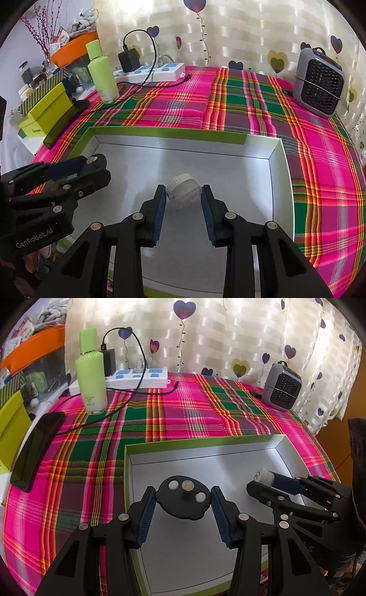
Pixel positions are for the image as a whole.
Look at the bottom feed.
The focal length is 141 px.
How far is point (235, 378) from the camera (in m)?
0.45
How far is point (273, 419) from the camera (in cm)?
29.0
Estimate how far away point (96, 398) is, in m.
0.19
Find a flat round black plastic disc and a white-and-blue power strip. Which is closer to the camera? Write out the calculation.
Flat round black plastic disc: at (184, 500), depth ≈ 10.4 cm
White-and-blue power strip: at (137, 378), depth ≈ 26.4 cm
Depths: 10.4 < 26.4
Closer to the camera: flat round black plastic disc
